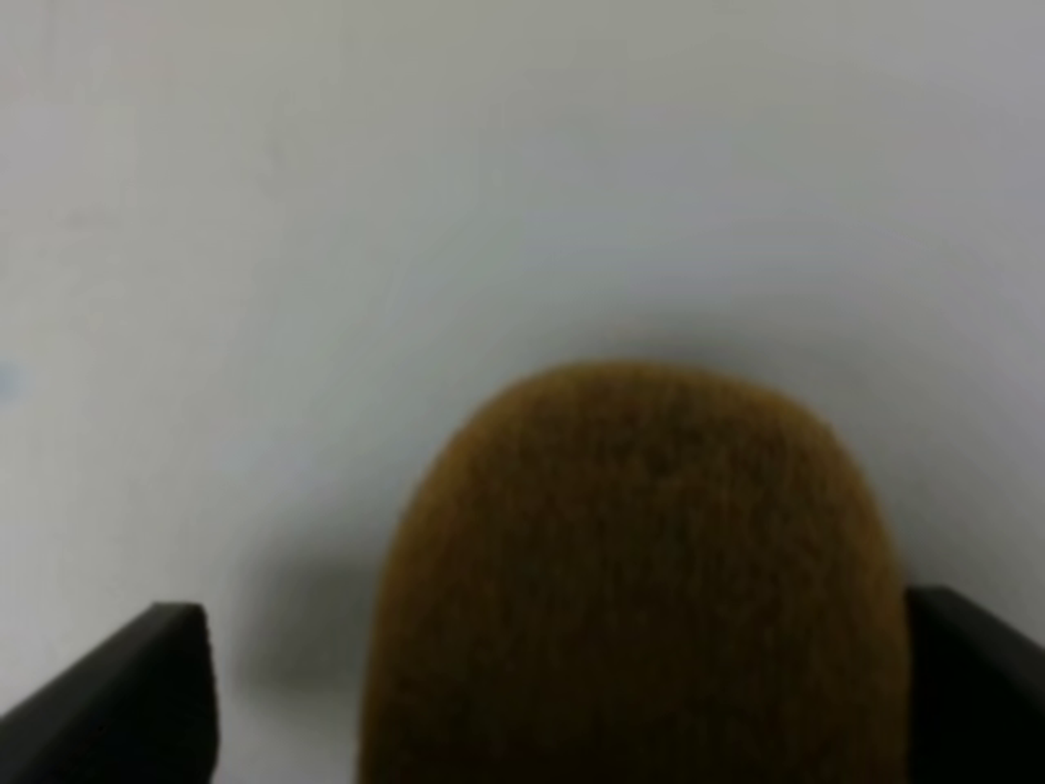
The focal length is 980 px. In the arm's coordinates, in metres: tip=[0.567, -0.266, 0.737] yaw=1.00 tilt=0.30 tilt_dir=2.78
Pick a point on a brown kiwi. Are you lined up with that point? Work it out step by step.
Brown kiwi: pixel (637, 570)
Going straight down, the gripper lands at: (559, 652)
Error right in the image ≈ 0.008 m
Error up in the image ≈ 0.018 m
Image right, in the arm's axes = (cos(yaw), sin(yaw)) = (cos(1.00), sin(1.00)) = (0.540, 0.841)
Image up, in the arm's axes = (-sin(yaw), cos(yaw)) = (-0.841, 0.540)
Move = error right × image right + error up × image up = 0.008 × (0.540, 0.841) + 0.018 × (-0.841, 0.540) = (-0.011, 0.016) m
New position = tip + move = (0.567, -0.266) + (-0.011, 0.016) = (0.556, -0.250) m
Distance to move = √((-0.011)² + 0.016²) = 0.019 m
Lined up (within 0.02 m)? 0.019 < 0.02, so yes
